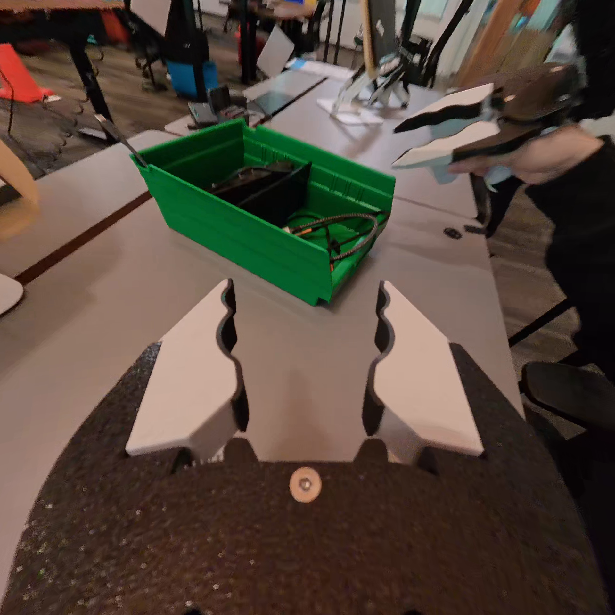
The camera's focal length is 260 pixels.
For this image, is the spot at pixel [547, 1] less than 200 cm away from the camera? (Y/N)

N

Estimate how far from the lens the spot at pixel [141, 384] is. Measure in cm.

It's 7 cm away.

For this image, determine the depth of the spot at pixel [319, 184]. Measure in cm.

The camera is 43 cm from the spot at pixel [319, 184].

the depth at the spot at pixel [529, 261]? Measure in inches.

Close to 70 in.

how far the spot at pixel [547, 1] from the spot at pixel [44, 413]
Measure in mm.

Best guess: 7391 mm.

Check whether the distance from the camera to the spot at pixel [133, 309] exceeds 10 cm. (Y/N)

Y

